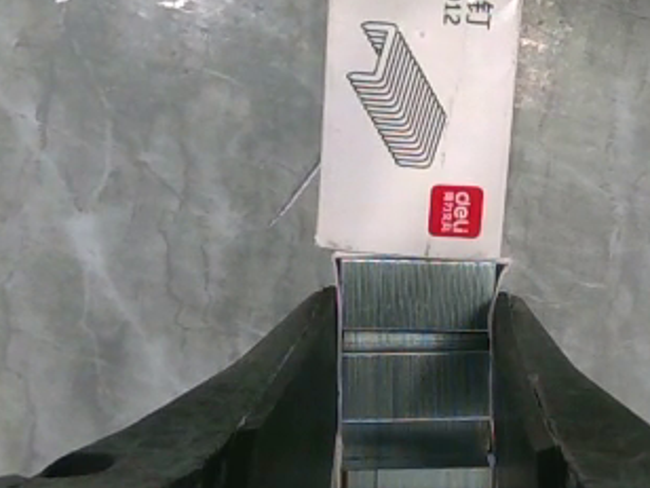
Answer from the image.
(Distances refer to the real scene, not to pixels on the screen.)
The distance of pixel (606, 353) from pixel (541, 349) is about 46 millimeters.
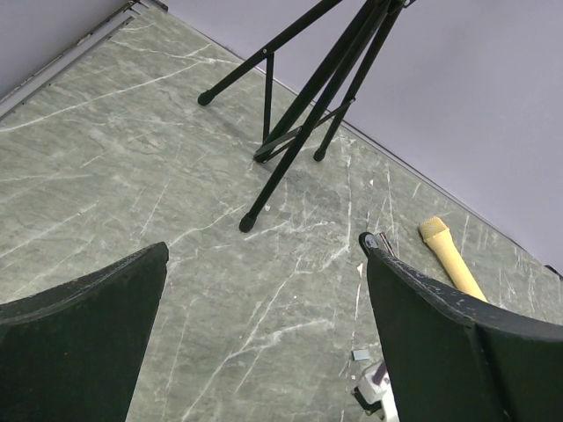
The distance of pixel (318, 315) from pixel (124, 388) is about 378 millimeters.
